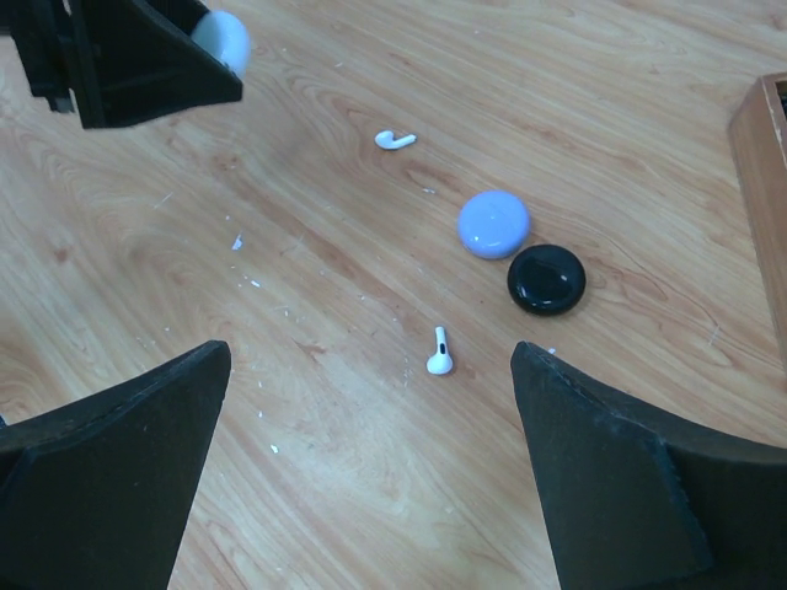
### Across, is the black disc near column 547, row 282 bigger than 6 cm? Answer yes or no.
no

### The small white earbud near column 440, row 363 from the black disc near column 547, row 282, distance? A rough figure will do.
~9 cm

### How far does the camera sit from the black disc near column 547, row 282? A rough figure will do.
The depth is 30 cm.

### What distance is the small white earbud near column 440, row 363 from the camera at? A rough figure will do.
About 31 cm.

